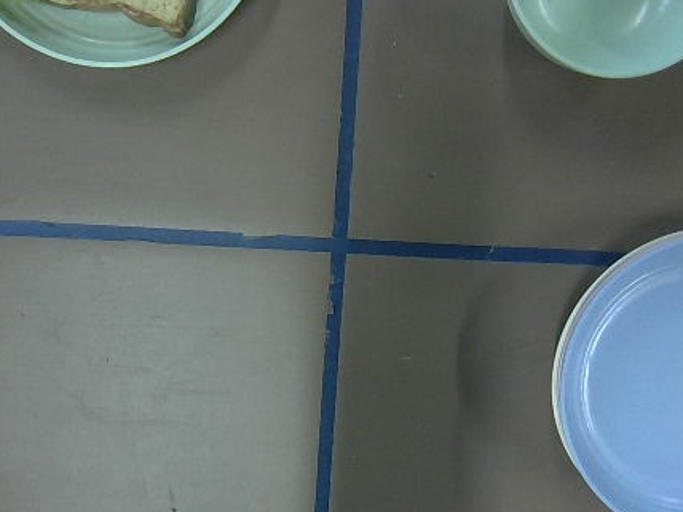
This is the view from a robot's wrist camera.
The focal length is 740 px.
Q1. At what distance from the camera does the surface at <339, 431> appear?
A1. 51.2 centimeters

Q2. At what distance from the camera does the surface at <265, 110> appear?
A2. 49.0 centimeters

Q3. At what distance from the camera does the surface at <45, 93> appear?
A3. 48.0 centimeters

